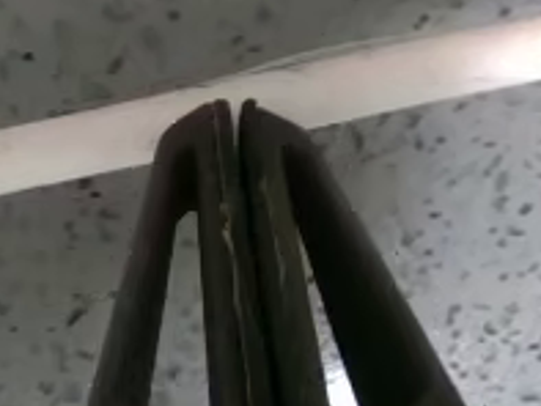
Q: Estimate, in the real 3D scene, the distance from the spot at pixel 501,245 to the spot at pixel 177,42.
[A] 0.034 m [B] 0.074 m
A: B
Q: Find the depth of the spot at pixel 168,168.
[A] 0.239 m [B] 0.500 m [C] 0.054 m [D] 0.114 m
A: D
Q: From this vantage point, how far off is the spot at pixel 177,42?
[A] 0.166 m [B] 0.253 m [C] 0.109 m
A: A
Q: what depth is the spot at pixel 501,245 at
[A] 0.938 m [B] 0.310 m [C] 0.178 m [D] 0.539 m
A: C
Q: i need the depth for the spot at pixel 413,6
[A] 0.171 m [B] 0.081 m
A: A
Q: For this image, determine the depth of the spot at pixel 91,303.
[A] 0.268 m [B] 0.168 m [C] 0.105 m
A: B
